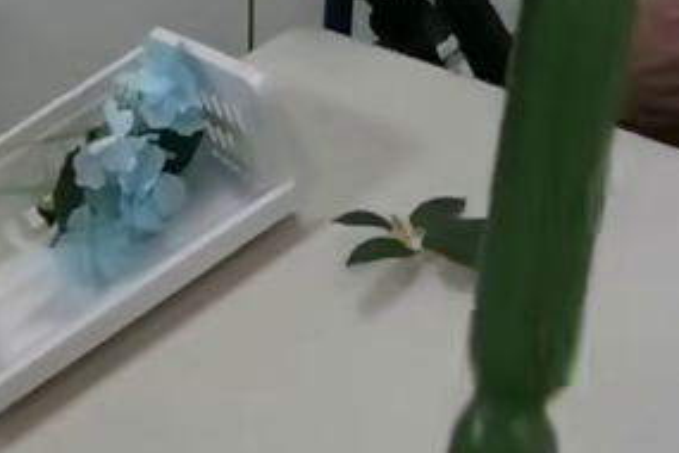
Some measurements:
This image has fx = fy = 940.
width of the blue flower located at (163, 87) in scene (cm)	7.0
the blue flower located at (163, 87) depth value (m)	0.790
